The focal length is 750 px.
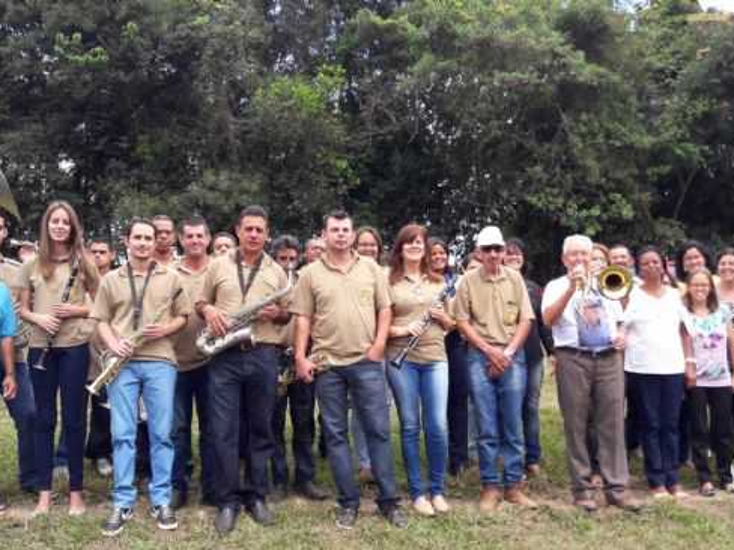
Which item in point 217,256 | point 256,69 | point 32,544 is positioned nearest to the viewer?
point 32,544

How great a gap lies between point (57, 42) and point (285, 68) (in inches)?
257

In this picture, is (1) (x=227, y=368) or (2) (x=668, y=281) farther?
(2) (x=668, y=281)

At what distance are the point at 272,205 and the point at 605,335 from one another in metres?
15.0

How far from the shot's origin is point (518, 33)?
17344 mm

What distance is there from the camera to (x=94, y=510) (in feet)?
17.0

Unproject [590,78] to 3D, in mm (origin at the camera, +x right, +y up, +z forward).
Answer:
(5277, 4638, 17688)

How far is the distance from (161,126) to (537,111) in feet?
31.8

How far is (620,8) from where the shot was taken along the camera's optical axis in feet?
67.0

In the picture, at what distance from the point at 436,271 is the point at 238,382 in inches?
72.4

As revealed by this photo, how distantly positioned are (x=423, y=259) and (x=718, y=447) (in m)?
2.71

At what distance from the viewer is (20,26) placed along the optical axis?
768 inches

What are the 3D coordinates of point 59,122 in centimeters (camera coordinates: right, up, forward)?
(-812, 403, 1975)

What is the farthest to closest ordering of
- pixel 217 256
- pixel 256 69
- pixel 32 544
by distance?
pixel 256 69 > pixel 217 256 > pixel 32 544

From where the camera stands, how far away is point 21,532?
476 centimetres

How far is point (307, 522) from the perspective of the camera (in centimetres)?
493

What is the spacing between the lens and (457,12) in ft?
60.6

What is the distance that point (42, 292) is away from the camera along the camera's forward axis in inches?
202

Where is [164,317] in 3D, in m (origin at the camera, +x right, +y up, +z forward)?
(-1.34, -0.28, 4.96)

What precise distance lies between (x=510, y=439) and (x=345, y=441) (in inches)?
47.6

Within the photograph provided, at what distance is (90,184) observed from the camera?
21297 millimetres

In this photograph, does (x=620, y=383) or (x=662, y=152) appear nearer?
(x=620, y=383)

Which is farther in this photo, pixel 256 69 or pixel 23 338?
pixel 256 69
